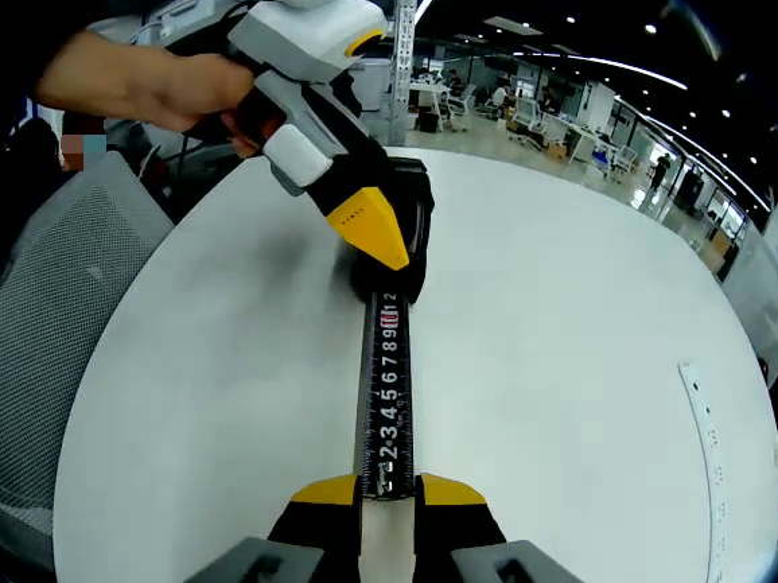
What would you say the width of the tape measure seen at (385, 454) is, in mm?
approx. 25 mm
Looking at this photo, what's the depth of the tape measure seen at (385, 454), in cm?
approx. 11.7 cm
